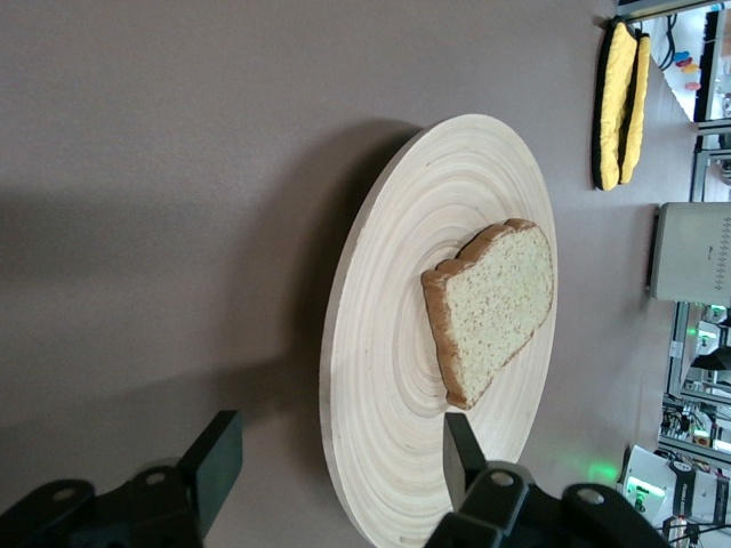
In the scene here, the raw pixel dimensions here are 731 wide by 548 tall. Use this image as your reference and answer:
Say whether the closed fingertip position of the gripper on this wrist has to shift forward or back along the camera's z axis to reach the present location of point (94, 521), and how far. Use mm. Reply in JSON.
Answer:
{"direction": "back", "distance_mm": 63}

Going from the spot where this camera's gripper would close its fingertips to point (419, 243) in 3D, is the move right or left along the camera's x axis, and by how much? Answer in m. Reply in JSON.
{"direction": "right", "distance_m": 0.043}

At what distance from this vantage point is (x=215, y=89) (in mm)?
194

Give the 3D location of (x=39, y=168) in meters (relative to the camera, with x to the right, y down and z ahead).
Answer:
(-0.112, -0.038, 0.149)

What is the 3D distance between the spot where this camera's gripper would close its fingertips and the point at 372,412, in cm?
10.0

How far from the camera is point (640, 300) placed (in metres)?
1.06

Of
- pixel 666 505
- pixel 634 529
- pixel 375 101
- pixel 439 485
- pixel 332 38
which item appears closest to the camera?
pixel 634 529

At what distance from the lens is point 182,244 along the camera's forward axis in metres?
0.19

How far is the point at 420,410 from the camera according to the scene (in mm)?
319

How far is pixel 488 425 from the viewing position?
382 millimetres

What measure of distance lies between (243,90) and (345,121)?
2.68 inches

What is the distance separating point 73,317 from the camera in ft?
0.53

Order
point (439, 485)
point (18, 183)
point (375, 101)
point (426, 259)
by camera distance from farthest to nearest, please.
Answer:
point (439, 485) → point (426, 259) → point (375, 101) → point (18, 183)

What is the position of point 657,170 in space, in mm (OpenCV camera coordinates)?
(697, -262, 1061)

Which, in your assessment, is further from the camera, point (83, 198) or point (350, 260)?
point (350, 260)

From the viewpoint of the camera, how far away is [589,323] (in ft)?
2.35

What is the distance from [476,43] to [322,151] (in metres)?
0.20

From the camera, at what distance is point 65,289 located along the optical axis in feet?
0.52

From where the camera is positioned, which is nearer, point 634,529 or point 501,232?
point 634,529

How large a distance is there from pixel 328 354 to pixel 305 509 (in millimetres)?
117

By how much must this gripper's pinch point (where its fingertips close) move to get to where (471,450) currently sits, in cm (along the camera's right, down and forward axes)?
(4.0, -1.2, -3.6)

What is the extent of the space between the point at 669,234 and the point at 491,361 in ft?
3.27

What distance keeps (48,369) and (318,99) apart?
17.6 cm

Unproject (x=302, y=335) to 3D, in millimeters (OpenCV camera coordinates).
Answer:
(-37, 31, 246)

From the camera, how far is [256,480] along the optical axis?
232 millimetres

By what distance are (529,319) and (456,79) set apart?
0.21 m

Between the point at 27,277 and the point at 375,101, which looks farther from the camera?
the point at 375,101
